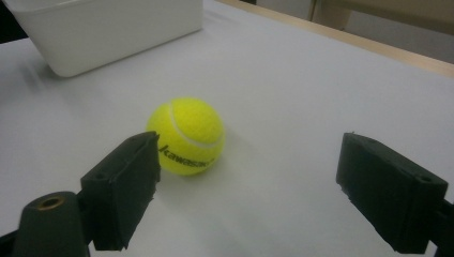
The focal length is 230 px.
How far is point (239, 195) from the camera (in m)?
0.20
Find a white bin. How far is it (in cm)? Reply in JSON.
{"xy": [106, 29], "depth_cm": 32.8}
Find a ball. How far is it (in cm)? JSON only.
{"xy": [185, 136], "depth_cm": 17.0}
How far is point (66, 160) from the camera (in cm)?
23.0
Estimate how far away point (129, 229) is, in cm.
7.0
